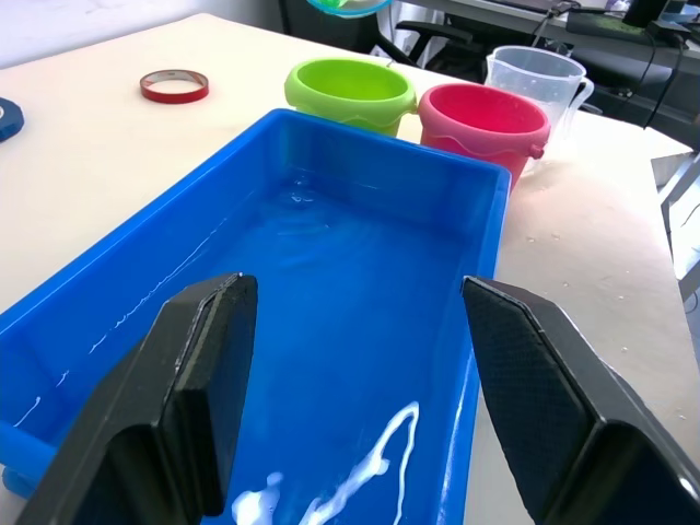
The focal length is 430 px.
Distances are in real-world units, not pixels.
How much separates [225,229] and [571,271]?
0.912 ft

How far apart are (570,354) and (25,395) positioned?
8.41 inches

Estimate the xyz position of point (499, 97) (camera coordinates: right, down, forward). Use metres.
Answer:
(0.153, -0.164, 0.427)

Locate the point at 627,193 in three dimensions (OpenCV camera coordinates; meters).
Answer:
(0.317, -0.078, 0.478)

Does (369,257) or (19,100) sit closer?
(369,257)

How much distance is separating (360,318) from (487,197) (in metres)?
0.138

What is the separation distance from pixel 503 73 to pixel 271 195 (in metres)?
0.283

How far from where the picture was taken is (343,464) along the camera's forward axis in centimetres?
19.7

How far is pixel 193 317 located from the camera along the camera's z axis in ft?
0.224

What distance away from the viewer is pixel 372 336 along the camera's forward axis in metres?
0.258

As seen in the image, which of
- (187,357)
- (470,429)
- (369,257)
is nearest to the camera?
(187,357)

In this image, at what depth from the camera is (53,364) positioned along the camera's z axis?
19.3cm

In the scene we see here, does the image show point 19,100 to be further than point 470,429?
Yes

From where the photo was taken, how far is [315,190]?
1.211 ft

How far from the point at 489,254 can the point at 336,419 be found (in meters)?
0.123

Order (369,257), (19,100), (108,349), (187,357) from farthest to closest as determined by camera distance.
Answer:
1. (19,100)
2. (369,257)
3. (108,349)
4. (187,357)

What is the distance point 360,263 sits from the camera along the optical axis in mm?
307

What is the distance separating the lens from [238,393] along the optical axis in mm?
78

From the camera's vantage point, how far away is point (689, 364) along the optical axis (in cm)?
29.5

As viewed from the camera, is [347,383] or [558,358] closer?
[558,358]

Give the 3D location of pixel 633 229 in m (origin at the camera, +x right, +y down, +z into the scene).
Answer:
(0.285, -0.033, 0.420)

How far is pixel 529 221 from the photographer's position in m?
0.404

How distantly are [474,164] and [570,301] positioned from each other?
0.423 feet
